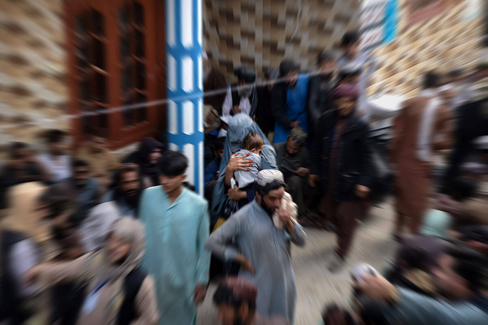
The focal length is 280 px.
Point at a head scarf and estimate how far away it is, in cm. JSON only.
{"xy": [236, 146], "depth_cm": 258.4}
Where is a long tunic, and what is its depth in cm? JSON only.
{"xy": [412, 159], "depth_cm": 207.3}
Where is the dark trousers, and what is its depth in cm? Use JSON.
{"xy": [345, 223], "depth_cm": 265.1}
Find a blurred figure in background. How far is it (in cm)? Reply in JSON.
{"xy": [342, 167], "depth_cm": 259.2}
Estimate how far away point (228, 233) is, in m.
1.86
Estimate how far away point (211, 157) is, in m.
2.99
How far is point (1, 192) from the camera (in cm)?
142.6
